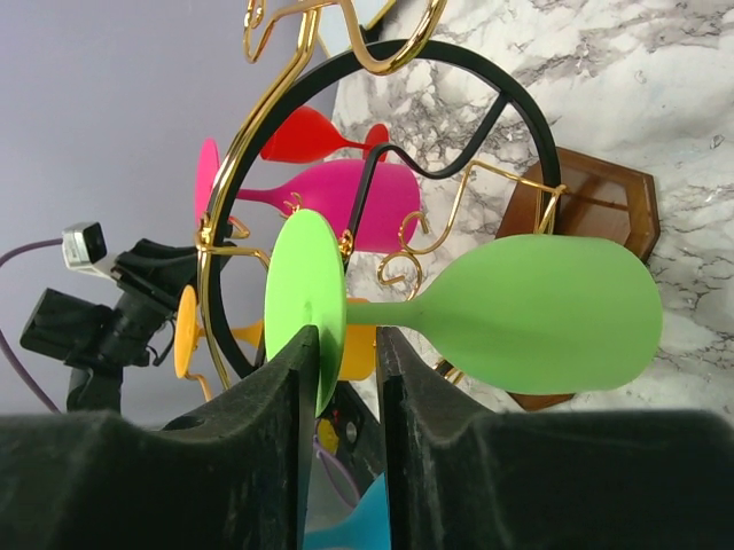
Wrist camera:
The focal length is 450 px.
Q: Range to the spot at 225,298? Measure in cm. Round it.
A: 91cm.
Q: Compute the depth of the spot at 697,267 in camera coordinates. Measure in cm. Round it.
A: 29cm.
Q: What's the camera depth reading for the spot at 311,519? Measure in cm. Round it.
A: 77cm.
